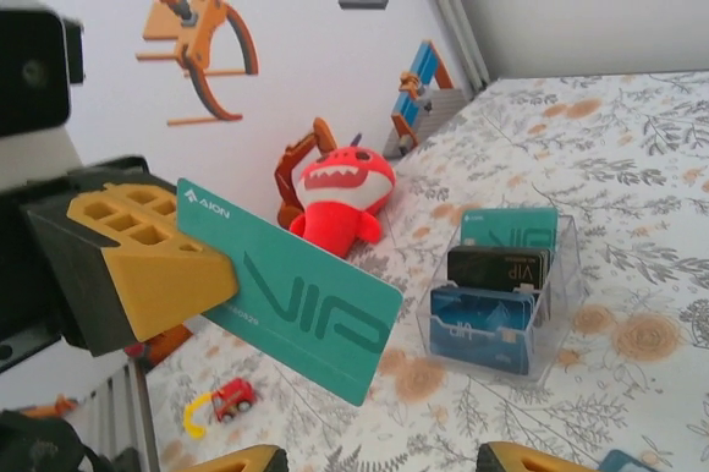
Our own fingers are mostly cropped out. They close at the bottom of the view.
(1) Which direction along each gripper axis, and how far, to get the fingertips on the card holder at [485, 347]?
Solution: Move 7.8cm to the right, 12.5cm down and 23.7cm forward.
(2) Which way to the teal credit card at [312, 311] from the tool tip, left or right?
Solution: I'm going with left.
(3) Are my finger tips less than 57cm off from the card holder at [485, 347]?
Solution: Yep.
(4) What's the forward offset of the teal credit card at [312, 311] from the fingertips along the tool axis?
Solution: Estimated 7.2cm.
